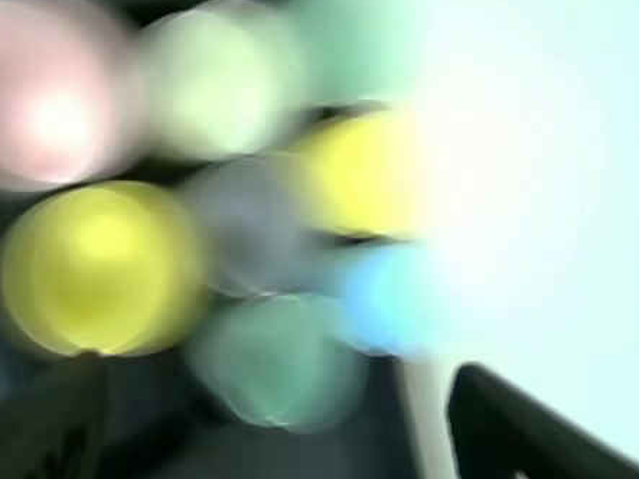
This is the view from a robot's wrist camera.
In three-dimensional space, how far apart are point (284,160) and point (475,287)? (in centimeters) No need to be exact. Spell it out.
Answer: fifteen centimetres
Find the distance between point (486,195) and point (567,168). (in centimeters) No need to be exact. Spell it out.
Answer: five centimetres
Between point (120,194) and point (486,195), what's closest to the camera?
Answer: point (120,194)
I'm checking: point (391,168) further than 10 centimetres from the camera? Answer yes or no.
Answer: yes
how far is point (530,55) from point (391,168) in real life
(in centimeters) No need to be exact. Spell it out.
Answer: eleven centimetres
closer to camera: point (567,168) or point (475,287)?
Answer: point (567,168)
